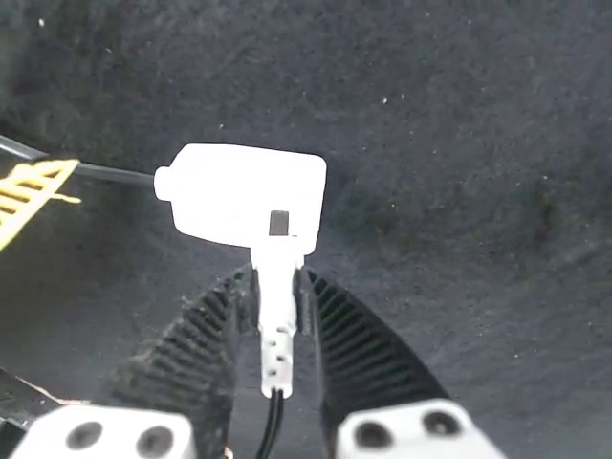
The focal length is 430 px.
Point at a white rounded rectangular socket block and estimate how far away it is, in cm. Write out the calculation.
Location: (224, 190)
Endpoints: (155, 184), (321, 206)
Apparent size = √((321 − 155)² + (206 − 184)²) = 167 px
Real size ≈ 5.6 cm
Distance from the camera = focal length × real size ÷ apparent size = 430 × 5.6 ÷ 167 = 14.4 cm
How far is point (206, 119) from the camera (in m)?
0.140
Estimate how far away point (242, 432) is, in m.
0.242
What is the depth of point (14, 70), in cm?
13.7
